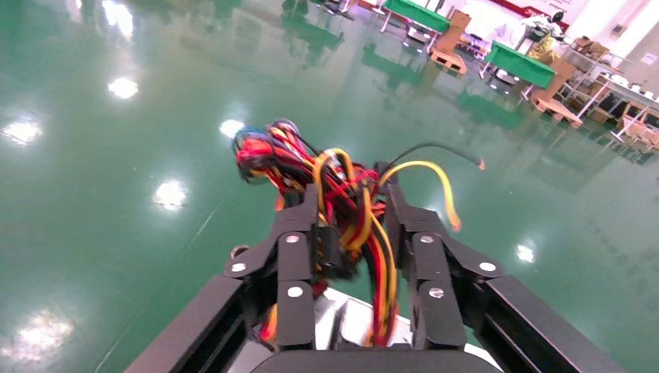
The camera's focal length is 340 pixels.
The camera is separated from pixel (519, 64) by 5895 mm.
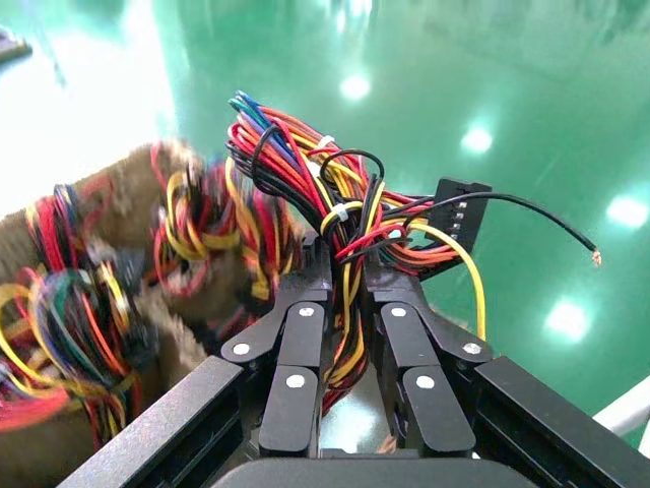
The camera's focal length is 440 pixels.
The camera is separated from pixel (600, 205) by 1589 mm.
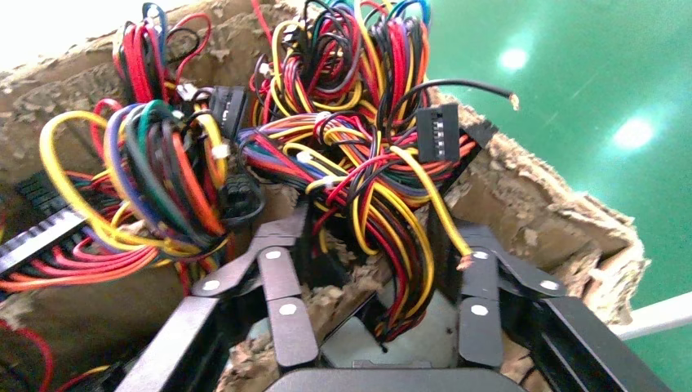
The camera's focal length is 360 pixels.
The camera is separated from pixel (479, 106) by 1457 mm.
